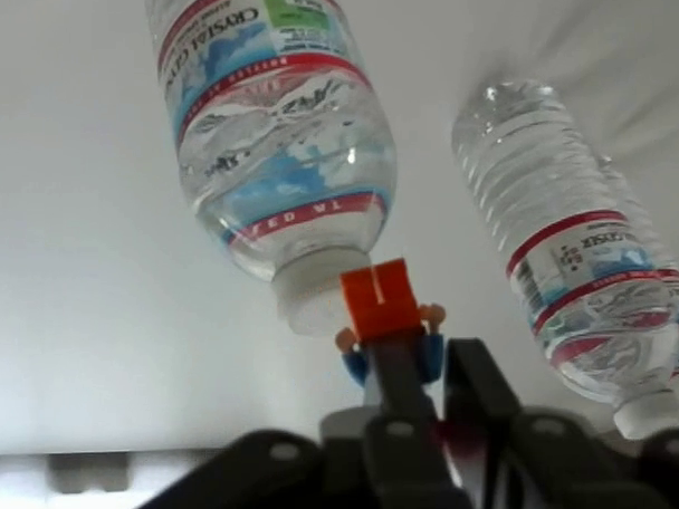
1. What's the straight distance from the point at x=413, y=269 over to the orange toy man near x=380, y=300? A rough figure will do. Tell me briefly.
Approximately 413 mm.
2. Can you tell how far the point at x=97, y=415 is from the camera? A rough figure will do. Tell me briefly.
Roughly 652 mm from the viewpoint.
3. Check whether the distance from the camera to the orange toy man near x=380, y=300 exceeds 100 mm. Yes or no?
yes
4. Which of these two is further from the camera: the point at x=420, y=103, the point at x=413, y=269? Answer in a sentence.
The point at x=413, y=269 is farther.
5. Is the camera more than 280 mm away from the point at x=567, y=375? Yes or no?
yes
6. How much distance lies between the point at x=97, y=415 and the point at x=420, y=103, point to point? A rough figure will do. Tell me briefly.
Around 381 mm, point to point.
7. Which has the larger distance to the camera, the point at x=108, y=419 or the point at x=305, y=191? Tell me briefly.
The point at x=108, y=419, by depth.
8. For this image, is the point at x=640, y=311 less than 180 mm away from the camera? Yes or no?
no
